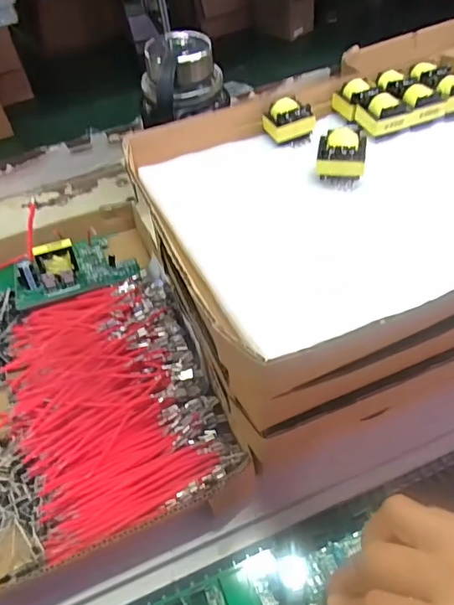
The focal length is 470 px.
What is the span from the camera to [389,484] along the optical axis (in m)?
0.327

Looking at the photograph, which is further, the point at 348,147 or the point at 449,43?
the point at 449,43

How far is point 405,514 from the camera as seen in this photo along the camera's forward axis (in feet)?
0.770

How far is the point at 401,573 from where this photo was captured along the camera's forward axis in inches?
8.55

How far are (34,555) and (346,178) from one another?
0.326 meters

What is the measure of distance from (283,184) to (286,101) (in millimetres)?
75

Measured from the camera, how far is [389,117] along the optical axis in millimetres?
365

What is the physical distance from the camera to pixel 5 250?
0.478 meters

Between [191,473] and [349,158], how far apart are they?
0.233 meters

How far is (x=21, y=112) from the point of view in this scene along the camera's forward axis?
95.91 inches

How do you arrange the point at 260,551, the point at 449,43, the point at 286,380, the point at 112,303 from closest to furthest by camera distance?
the point at 286,380
the point at 260,551
the point at 112,303
the point at 449,43

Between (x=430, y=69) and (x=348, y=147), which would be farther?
(x=430, y=69)

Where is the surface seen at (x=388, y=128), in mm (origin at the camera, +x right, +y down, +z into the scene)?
(127, -137, 369)

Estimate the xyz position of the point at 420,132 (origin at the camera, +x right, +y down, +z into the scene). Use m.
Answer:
(0.155, -0.136, 0.376)

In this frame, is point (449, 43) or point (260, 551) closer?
point (260, 551)

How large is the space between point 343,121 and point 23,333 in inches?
12.88

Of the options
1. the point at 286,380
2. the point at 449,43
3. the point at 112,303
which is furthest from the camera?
the point at 449,43

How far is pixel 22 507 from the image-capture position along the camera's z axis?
0.315m

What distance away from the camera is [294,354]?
0.214 metres

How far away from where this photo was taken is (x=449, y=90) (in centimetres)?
37.2

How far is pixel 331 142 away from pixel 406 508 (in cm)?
23.6

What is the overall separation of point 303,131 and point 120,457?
0.280m

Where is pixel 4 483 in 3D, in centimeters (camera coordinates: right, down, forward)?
(-15.6, 12.6, 32.9)
